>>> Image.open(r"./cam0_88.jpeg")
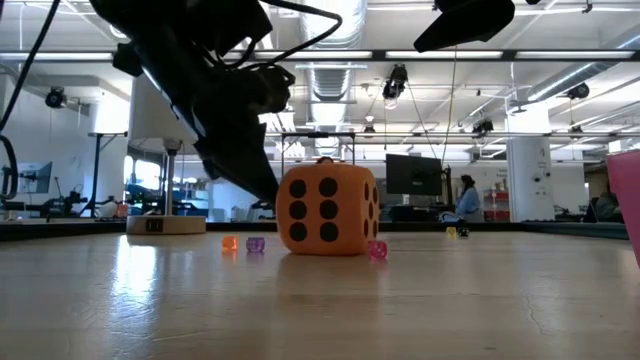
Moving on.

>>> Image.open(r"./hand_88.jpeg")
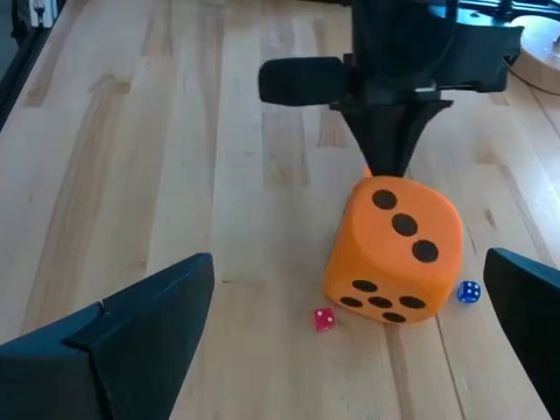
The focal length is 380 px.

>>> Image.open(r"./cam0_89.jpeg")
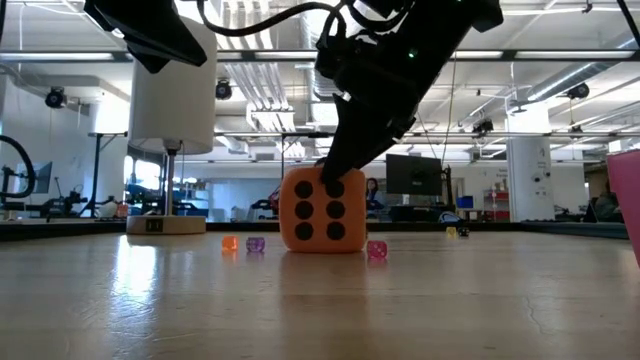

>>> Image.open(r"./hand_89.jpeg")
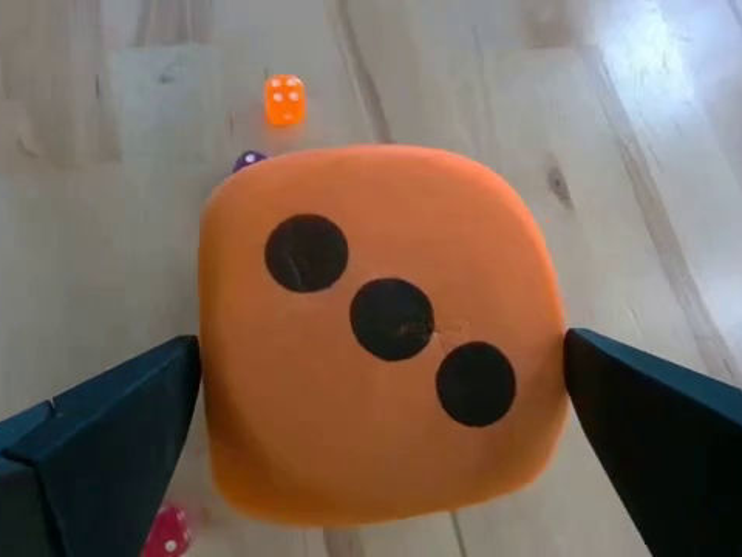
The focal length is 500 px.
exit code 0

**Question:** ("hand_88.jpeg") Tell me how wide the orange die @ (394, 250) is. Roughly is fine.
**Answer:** Approximately 3 inches.

